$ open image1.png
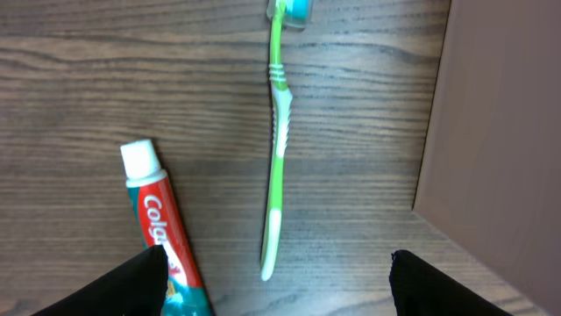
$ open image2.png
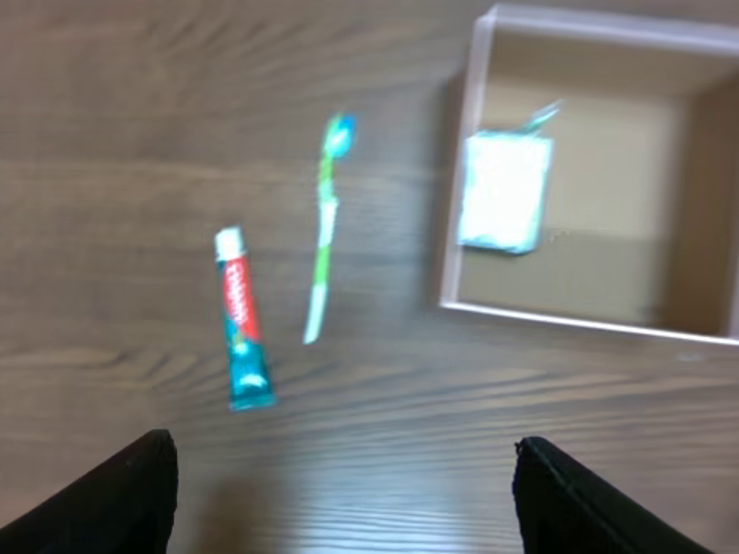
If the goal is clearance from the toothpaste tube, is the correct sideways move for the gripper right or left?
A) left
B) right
B) right
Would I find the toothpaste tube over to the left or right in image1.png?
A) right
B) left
B) left
